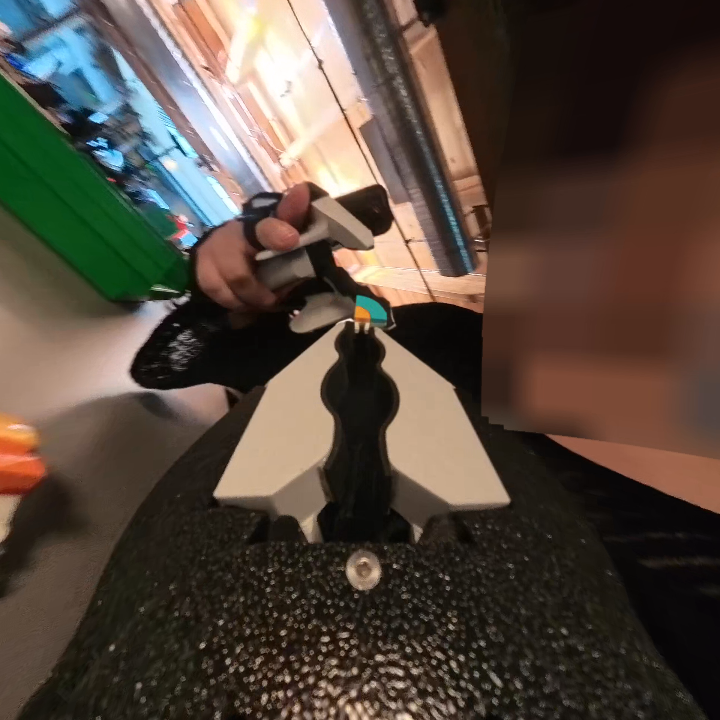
Q1. Work out how far the surface at [18, 113] is from the camera's viewpoint. I need it in cm. No need to be exact. Digits only.
A1. 34

Q2. Work out how far the surface at [93, 324] is from the camera's viewpoint. I need it in cm. No need to be exact. Digits only.
A2. 31

Q3. Work out how far the surface at [214, 457] is from the camera's viewpoint. I need it in cm. No need to be exact. Digits only.
A3. 7

Q4. Work out how far the surface at [548, 529] is from the camera's viewpoint. I need it in cm. No need to be exact. Digits only.
A4. 6

